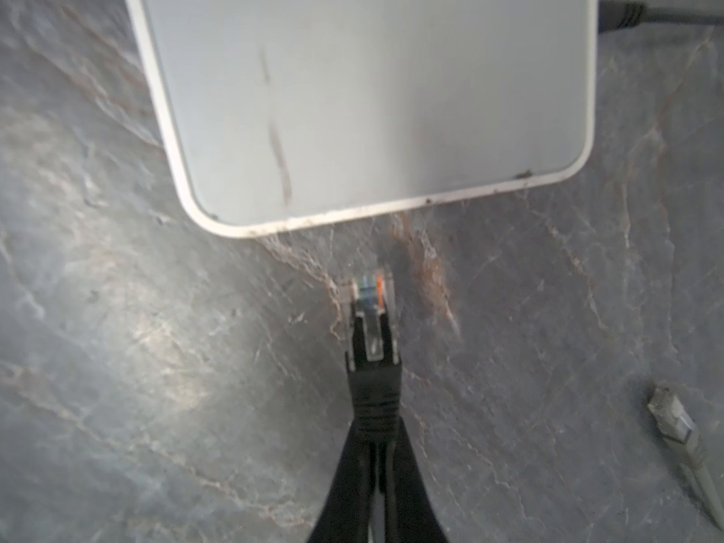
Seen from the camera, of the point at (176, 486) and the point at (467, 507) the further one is the point at (467, 507).
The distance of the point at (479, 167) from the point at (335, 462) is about 10.7 cm.
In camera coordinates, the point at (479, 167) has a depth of 9.7 cm.
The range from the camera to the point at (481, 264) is 10.6 cm.
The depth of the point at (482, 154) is 9.6 cm.
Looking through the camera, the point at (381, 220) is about 9.4 cm away.
